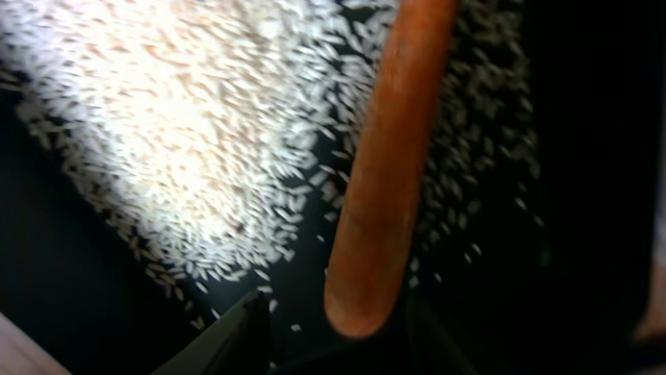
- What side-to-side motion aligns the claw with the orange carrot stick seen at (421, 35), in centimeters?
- That's 2.8 centimeters right.
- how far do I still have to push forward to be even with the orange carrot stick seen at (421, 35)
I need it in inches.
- Around 1.8 inches to go.
